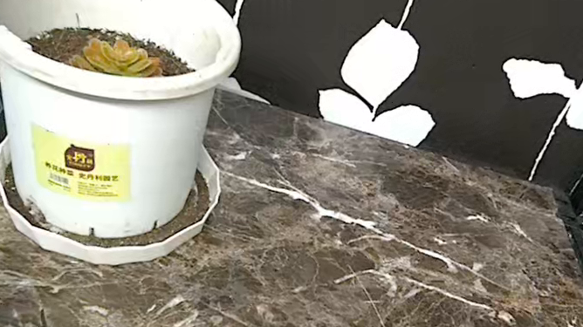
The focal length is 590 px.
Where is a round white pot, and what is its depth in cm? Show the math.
Location: (105, 137)
Opposite edges: (5, 116), (238, 54)
Size in pixels = √((238 - 5)² + (116 - 54)²) = 241 px
Actual size ≈ 15.4 cm
Depth = focal length · actual size / size in pixels = 590 · 15.4 / 241 = 37.7 cm
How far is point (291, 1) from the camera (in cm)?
61.7
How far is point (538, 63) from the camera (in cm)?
65.9
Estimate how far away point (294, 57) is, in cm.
65.4
